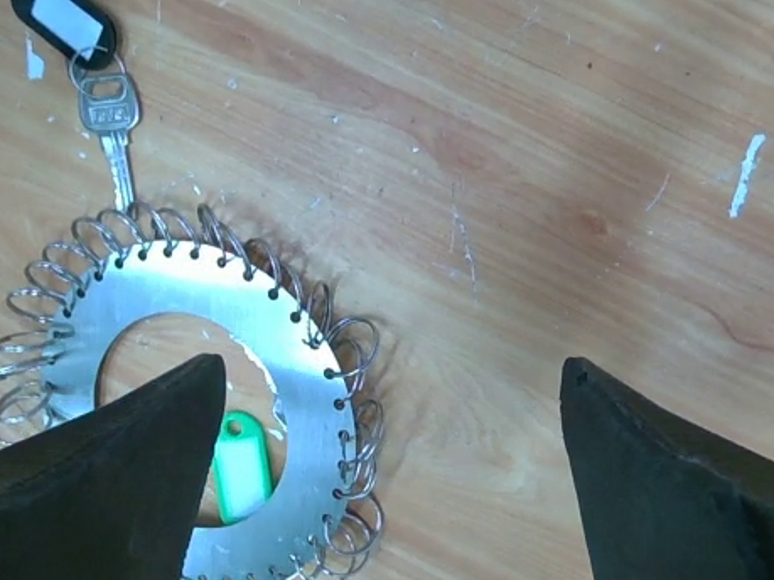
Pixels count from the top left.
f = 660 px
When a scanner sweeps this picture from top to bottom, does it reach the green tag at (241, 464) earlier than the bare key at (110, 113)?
no
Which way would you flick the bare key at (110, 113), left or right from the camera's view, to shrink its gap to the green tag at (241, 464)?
right
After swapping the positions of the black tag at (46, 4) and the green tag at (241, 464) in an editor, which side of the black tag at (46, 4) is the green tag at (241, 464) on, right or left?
left
